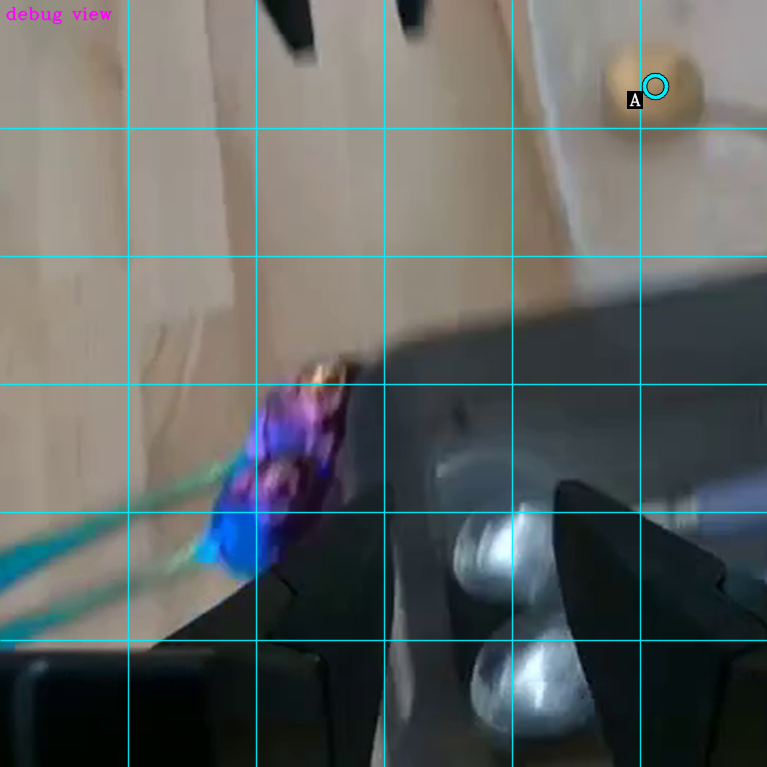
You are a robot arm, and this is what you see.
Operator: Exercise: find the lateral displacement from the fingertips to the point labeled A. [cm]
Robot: 8.6 centimeters to the right
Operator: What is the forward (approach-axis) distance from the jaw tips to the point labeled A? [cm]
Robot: 21.2 centimeters
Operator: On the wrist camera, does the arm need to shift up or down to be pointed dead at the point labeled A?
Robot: up
